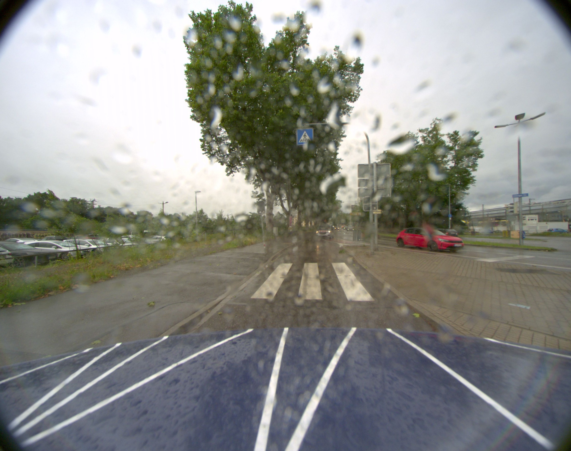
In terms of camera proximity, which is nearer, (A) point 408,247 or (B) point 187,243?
(A) point 408,247

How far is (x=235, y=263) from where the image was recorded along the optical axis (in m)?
8.83

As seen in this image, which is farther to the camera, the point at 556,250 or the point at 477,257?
the point at 556,250

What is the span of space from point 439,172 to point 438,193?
10.6 m

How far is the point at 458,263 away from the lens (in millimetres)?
7306

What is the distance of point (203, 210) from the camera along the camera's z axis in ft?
95.5

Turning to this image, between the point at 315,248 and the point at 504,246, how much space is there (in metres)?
13.4

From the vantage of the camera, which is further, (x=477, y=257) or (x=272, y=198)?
(x=272, y=198)

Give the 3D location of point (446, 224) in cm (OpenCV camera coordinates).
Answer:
(3114, -59, 3902)

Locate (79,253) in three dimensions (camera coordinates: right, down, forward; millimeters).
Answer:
(-14265, 1743, 13824)

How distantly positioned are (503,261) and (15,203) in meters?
123

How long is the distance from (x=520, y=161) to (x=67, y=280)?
81.7ft

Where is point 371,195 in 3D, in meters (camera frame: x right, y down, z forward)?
(4.54, -1.71, 10.70)

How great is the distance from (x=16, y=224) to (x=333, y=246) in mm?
111644

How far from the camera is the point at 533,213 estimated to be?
202ft

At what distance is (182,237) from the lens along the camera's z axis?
1957 centimetres

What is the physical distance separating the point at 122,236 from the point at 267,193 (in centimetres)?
1472

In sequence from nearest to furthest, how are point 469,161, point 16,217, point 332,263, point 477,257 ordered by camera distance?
point 332,263 < point 477,257 < point 469,161 < point 16,217

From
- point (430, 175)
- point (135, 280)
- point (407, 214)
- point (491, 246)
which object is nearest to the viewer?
point (135, 280)

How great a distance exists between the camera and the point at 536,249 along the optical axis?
12.7 m

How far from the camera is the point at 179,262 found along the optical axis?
341 inches

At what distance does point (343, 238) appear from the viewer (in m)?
23.2

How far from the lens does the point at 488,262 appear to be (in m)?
7.23
